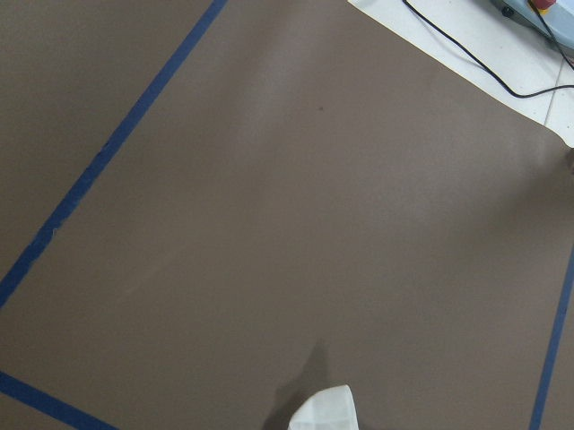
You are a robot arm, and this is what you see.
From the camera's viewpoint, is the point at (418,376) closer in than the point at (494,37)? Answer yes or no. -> Yes
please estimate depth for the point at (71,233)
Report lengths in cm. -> 27.9 cm
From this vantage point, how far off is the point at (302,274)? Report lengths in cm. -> 31.6 cm
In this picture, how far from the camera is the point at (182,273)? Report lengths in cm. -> 29.3 cm
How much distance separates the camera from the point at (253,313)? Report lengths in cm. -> 29.9 cm
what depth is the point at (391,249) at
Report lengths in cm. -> 34.1 cm
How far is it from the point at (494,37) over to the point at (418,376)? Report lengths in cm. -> 50.1 cm
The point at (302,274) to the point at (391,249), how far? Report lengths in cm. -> 8.0 cm
